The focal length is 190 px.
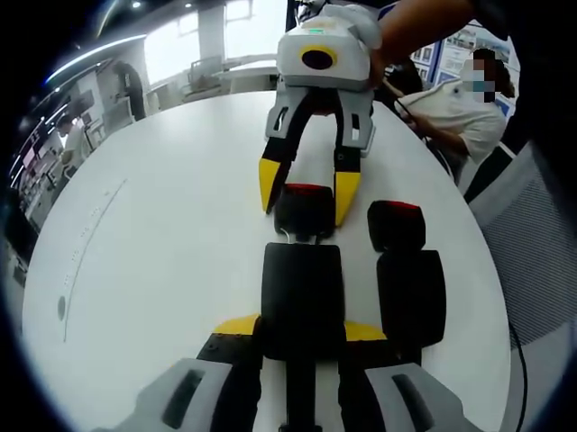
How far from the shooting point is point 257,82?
4.962 ft

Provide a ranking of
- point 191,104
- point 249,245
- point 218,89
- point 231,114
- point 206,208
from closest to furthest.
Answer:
point 249,245, point 206,208, point 231,114, point 191,104, point 218,89

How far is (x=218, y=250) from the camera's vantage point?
15.3cm

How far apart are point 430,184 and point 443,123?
678 mm

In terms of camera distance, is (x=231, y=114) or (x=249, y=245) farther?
(x=231, y=114)

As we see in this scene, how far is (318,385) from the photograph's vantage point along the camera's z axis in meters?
0.10

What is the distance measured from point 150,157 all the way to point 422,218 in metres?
0.42

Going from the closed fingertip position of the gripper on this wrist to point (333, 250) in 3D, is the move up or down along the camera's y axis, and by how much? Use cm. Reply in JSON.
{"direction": "up", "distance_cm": 4.7}

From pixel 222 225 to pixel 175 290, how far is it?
0.07 metres

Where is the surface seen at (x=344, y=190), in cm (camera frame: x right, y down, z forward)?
(4.0, -3.5, 15.4)

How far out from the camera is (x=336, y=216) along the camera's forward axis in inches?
6.32

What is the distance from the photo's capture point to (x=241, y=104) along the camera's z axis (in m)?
0.40

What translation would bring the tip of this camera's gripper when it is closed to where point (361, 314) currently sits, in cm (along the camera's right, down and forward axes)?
(4.3, 0.1, 0.9)

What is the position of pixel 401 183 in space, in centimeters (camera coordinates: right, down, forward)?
(13.8, -6.5, 21.8)

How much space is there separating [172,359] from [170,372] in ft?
0.25

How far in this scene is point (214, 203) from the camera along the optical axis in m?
0.19

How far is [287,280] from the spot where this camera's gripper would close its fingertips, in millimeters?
34

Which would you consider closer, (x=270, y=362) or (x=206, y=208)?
(x=270, y=362)

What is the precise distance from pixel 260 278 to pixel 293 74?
0.576ft

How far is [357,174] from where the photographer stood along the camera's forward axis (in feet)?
0.49

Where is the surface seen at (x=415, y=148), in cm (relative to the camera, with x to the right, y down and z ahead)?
(22.9, -16.4, 29.2)

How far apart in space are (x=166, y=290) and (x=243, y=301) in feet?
0.23

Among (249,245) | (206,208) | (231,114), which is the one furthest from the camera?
(231,114)

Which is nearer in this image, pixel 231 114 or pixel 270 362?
pixel 270 362

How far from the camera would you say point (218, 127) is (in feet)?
1.02

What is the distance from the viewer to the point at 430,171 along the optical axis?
247mm

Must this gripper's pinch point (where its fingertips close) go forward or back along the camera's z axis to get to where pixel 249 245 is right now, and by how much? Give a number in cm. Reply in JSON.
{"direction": "forward", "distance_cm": 4.2}
